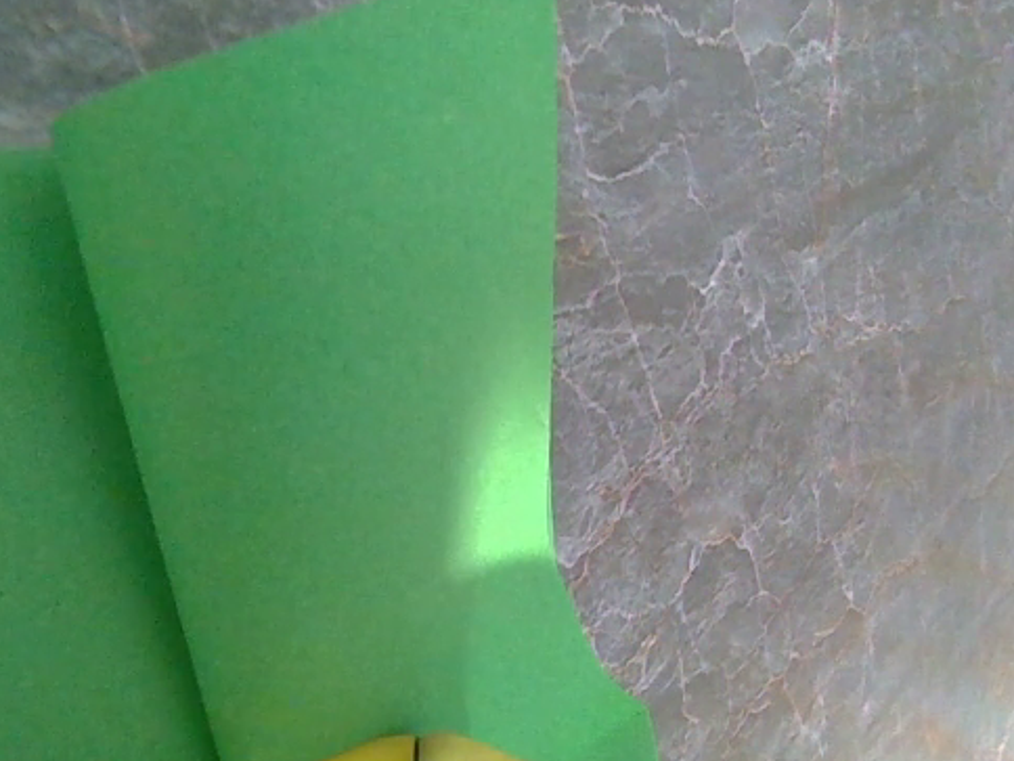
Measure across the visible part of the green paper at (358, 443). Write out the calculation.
Real size: about 7.1 cm
Opposite edges: (300, 26), (398, 730)
Apparent size = sqrt((398 - 300)^2 + (730 - 26)^2) = 711 px
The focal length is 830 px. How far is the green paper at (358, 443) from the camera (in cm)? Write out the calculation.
Depth = focal length * real size / apparent size = 830 * 7.1 / 711 = 8.3 cm
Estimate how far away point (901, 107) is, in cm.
16.3
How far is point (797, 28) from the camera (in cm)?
13.4
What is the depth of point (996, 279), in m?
0.212
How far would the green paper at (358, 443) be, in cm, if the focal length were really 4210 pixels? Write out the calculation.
Depth = focal length * real size / apparent size = 4210 * 7.1 / 711 = 42.0 cm
